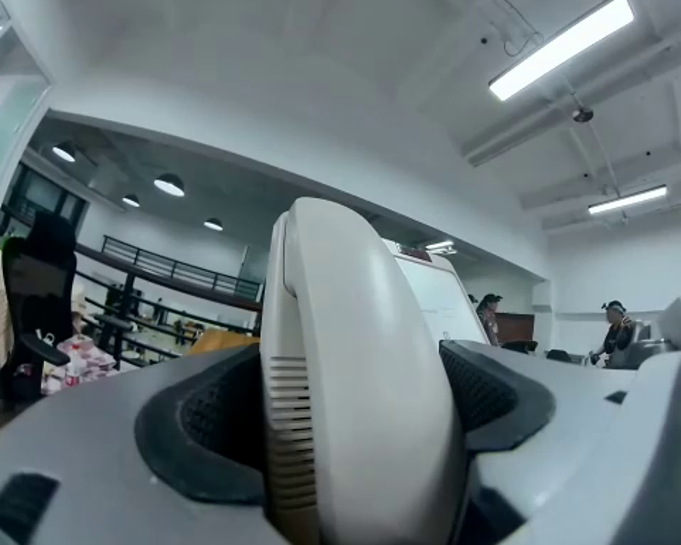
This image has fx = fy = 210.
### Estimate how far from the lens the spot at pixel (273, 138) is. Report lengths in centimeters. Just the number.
167.6

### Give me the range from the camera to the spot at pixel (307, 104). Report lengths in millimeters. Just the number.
1790

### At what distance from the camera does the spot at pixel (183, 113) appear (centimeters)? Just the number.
138.9

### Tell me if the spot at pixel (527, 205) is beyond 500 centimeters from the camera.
No

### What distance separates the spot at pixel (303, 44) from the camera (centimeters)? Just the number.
157.4

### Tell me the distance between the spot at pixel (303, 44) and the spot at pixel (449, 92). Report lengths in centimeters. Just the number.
180.4

